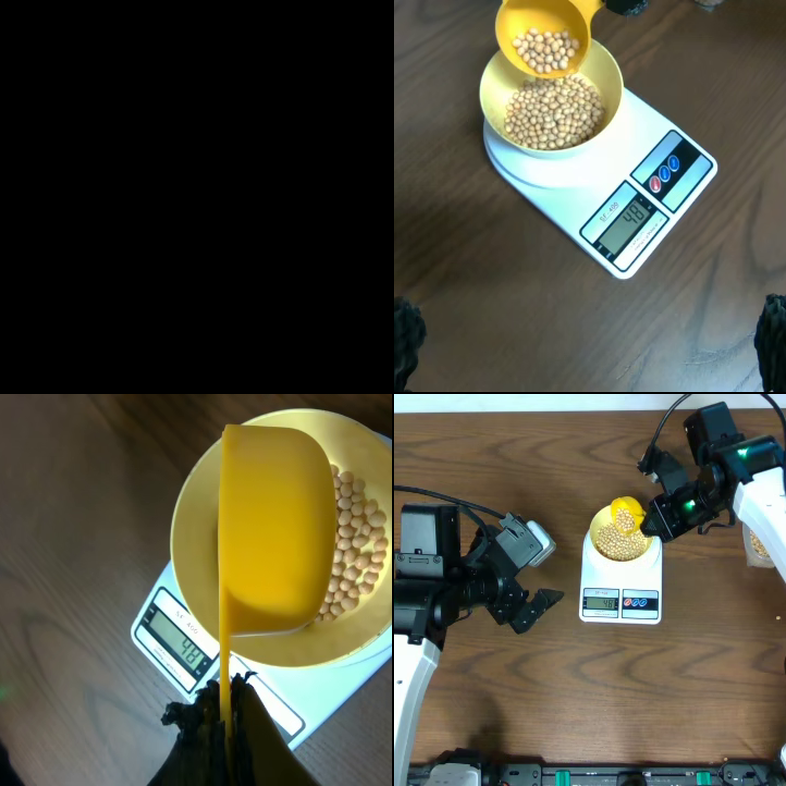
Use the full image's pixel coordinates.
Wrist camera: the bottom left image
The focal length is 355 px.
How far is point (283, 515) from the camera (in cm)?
9.0
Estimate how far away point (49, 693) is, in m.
0.363
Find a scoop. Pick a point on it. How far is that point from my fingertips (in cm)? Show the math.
Where the fingertips would meet: at (215, 718), depth ~ 9.5 cm
Scoop: at (269, 531), depth ~ 8.9 cm
Ahead = object depth - fingertip depth = 8.9 - 9.5 = -0.6 cm
Right of the fingertips ~ 1.4 cm
Down from the fingertips ~ -4.9 cm
Straight-line distance = sqrt(ahead**2 + right**2 + down**2) = sqrt((-0.6)**2 + 1.4**2 + (-4.9)**2) = 5.1 cm
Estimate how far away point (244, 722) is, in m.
0.071
